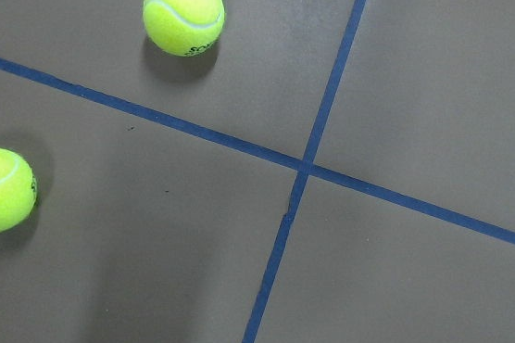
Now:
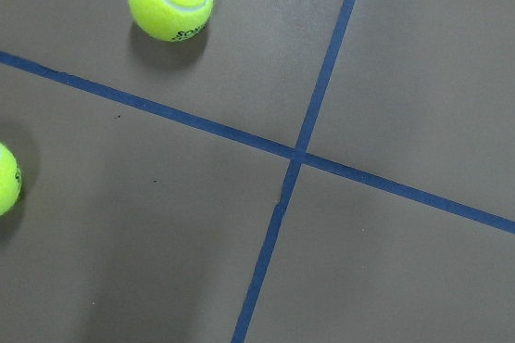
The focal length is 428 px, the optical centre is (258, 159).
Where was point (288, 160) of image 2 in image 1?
[296, 172]
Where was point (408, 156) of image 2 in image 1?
[411, 168]
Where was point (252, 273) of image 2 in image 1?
[260, 281]
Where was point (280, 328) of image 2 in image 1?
[287, 335]
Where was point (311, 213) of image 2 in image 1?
[318, 223]
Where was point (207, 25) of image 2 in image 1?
[217, 40]
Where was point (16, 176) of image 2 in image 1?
[31, 186]
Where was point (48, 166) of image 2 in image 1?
[63, 176]
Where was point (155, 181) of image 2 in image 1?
[166, 191]
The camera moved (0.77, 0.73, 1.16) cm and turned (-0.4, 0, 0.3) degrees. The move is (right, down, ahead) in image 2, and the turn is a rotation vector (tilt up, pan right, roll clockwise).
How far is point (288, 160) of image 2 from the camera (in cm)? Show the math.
In image 1: (296, 172)
Lens distortion: small
Corrected for the turn = (296, 172) rotated by (0.4, 0, -0.3) degrees = (296, 169)
Disparity in y = 169 - 160 = 9 px, too small to triangulate
Depth by eye ~ 37.0 cm
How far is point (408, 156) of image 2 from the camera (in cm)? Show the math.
In image 1: (411, 168)
Lens distortion: small
Corrected for the turn = (411, 168) rotated by (0.4, 0, -0.3) degrees = (411, 164)
Disparity in y = 164 - 156 = 8 px, too small to triangulate
Depth by eye ~ 37.3 cm
